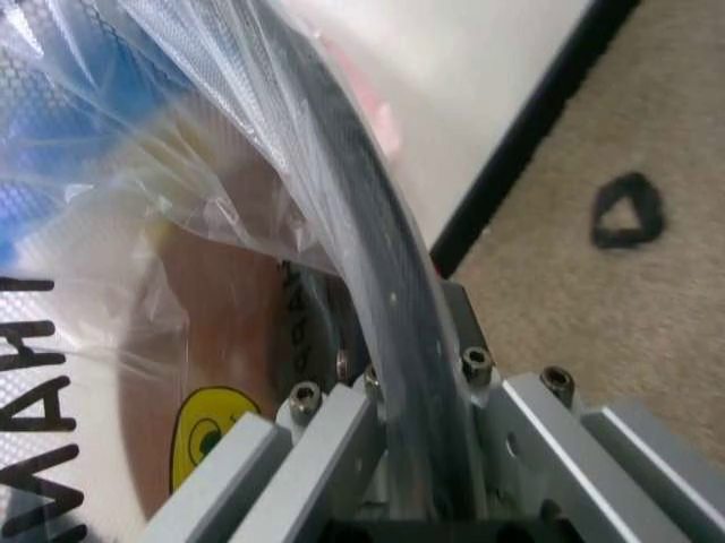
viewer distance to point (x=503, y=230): 46.7 centimeters
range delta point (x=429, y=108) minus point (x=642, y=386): 9.9 centimeters
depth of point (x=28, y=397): 17.0 centimeters
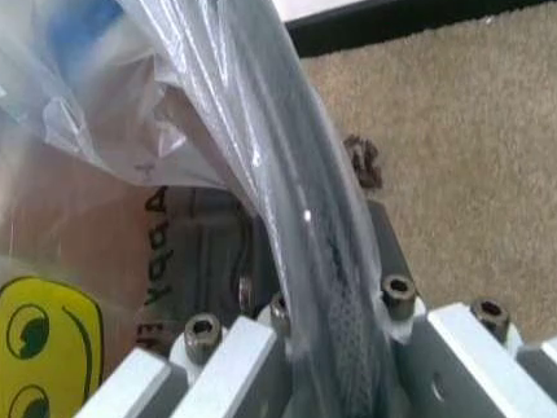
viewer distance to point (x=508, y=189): 41.1 centimeters
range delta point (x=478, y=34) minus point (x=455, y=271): 8.4 centimeters
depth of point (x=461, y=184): 43.0 centimeters
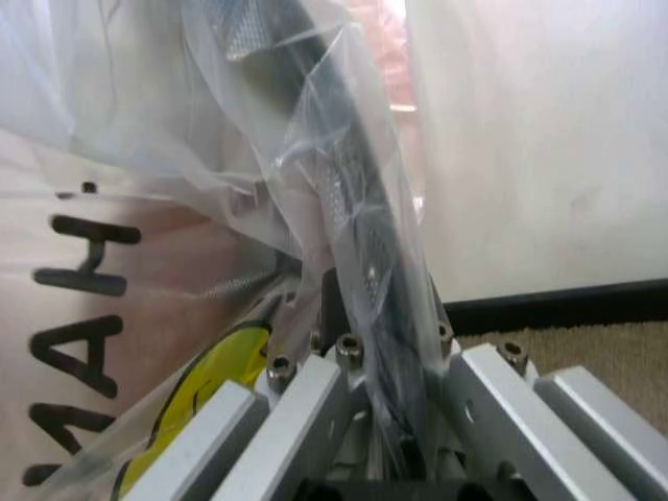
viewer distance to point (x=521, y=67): 34.7 centimeters
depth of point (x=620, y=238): 41.1 centimeters
